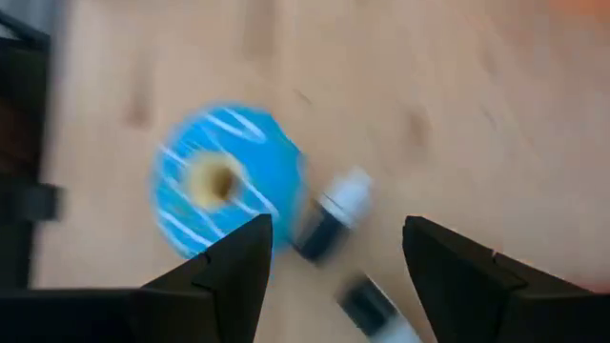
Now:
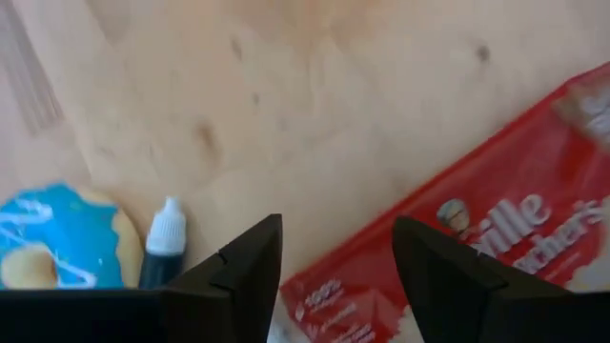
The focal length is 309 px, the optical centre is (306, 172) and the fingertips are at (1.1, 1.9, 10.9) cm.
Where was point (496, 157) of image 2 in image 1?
out of view
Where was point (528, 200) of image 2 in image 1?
out of view
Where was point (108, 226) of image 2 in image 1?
[299, 169]
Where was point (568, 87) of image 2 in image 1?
out of view
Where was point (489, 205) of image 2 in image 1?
out of view
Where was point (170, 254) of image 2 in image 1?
[345, 221]
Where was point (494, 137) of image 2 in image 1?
out of view
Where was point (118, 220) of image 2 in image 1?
[306, 168]
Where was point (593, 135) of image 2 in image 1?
out of view
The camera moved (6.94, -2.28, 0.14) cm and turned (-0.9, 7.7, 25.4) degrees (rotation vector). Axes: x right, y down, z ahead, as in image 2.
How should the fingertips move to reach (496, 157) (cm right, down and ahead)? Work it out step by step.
Same point in image 1: out of view, so can't triangulate
Depth by eye ≈ 11.4 cm
Right of the camera = (x - centre x) × depth / focal length = (496 - 306) × 11.4 / 309 = 7.0 cm
Down from the camera = (y - centre y) × depth / focal length = (157 - 172) × 11.4 / 309 = -0.6 cm
Offset = (right, down, depth) - fingertips = (7.0, -0.6, 11.4) - (1.1, 1.9, 10.9) = (5.9, -2.5, 0.5) cm
Would closing now pinch that exact spot? no
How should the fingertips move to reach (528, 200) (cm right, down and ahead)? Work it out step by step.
Same point in image 1: out of view, so can't triangulate
Depth by eye ≈ 11.2 cm
Right of the camera = (x - centre x) × depth / focal length = (528 - 306) × 11.2 / 309 = 8.0 cm
Down from the camera = (y - centre y) × depth / focal length = (200 - 172) × 11.2 / 309 = 1.0 cm
Offset = (right, down, depth) - fingertips = (8.0, 1.0, 11.2) - (1.1, 1.9, 10.9) = (6.9, -0.9, 0.3) cm
Would closing now pinch that exact spot? no
